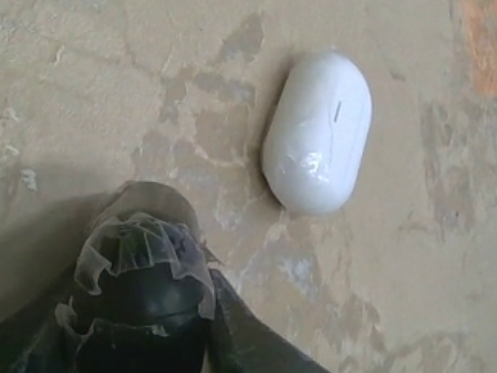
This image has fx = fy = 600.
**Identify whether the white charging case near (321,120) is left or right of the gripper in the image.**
Right.

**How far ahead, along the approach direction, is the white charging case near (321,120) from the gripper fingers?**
0.072 meters.

